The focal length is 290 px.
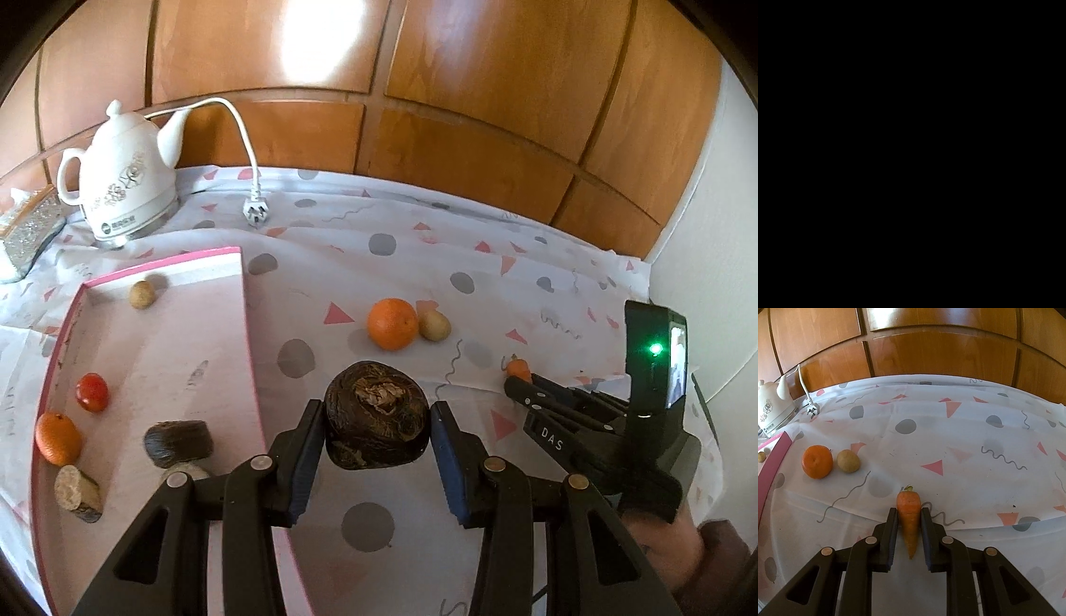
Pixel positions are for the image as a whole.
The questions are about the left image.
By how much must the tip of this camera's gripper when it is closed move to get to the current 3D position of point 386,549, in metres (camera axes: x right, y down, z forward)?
(0.006, 0.090, 0.001)

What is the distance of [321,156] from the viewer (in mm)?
386

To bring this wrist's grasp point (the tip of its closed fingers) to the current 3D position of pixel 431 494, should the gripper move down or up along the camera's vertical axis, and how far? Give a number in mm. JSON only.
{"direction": "down", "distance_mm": 68}

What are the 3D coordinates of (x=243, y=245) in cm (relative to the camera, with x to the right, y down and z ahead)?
(-13.3, -8.5, 26.1)

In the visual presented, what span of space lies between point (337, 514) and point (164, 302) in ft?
0.739

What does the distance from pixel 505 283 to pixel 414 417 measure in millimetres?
289

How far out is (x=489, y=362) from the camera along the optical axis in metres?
0.250

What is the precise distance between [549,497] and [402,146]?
1.504 ft

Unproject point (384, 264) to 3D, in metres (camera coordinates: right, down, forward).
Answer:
(0.008, -0.071, 0.303)

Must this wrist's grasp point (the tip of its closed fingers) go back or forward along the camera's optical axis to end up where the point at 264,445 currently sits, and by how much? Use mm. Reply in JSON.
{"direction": "forward", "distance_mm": 24}

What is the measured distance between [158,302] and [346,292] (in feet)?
0.591

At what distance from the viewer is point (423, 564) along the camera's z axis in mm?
127

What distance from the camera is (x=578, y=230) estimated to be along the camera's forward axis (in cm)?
47.9

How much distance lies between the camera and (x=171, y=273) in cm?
21.9

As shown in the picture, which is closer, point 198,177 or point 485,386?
point 485,386

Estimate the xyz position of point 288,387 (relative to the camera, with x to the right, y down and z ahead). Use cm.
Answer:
(-5.9, 3.8, 18.6)

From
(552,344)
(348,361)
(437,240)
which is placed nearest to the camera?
(348,361)

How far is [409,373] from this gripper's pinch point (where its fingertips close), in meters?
0.095

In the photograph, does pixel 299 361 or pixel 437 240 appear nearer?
pixel 299 361

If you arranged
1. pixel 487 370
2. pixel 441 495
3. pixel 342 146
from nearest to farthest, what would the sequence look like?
1. pixel 441 495
2. pixel 487 370
3. pixel 342 146

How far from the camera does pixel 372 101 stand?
0.326 m

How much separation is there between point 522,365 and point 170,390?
0.285 m

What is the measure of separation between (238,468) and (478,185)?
505mm

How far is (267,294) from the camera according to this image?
242 mm

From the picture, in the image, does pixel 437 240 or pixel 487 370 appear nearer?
pixel 487 370

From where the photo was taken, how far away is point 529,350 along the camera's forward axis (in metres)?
0.272

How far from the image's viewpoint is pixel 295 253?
27.2 centimetres
